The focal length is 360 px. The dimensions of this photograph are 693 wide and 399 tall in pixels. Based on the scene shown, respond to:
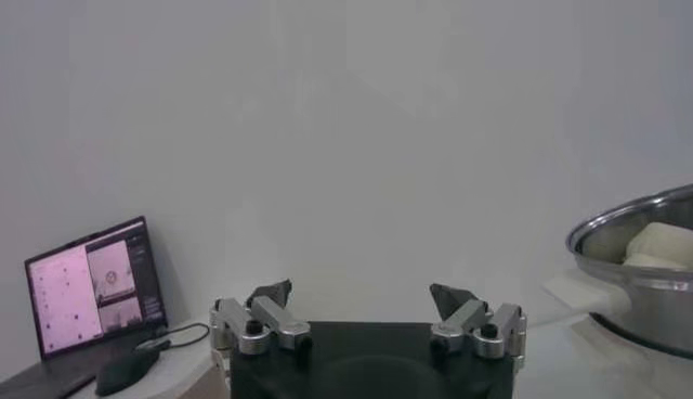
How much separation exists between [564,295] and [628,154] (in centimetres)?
41.3

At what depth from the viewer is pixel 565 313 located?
25.63 inches

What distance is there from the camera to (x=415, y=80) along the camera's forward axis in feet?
2.197

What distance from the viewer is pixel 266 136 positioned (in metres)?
0.741

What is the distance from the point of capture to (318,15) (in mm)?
699

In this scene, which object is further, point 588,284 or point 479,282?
point 479,282

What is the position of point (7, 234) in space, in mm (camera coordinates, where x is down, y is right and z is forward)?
(86, -876, 906)

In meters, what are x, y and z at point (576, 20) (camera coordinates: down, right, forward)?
(-0.309, 0.391, 0.603)

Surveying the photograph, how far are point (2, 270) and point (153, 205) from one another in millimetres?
490

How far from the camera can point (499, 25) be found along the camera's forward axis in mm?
631

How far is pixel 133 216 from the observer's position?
2.715ft

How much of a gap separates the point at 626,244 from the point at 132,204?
93.4cm

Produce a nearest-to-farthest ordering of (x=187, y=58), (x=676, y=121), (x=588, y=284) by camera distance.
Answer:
(x=588, y=284)
(x=676, y=121)
(x=187, y=58)

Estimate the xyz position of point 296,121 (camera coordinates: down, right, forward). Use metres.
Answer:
(-0.160, -0.106, 0.726)

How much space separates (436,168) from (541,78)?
0.781 feet

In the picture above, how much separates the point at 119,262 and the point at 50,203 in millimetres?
265

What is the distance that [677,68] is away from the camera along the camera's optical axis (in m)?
0.579

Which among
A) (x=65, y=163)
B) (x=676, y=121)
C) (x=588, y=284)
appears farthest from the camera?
(x=65, y=163)

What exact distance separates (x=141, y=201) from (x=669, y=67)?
1.059m

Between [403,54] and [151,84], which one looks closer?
[403,54]

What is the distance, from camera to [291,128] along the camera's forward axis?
0.729 metres

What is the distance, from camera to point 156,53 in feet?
2.568

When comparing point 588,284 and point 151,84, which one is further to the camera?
point 151,84
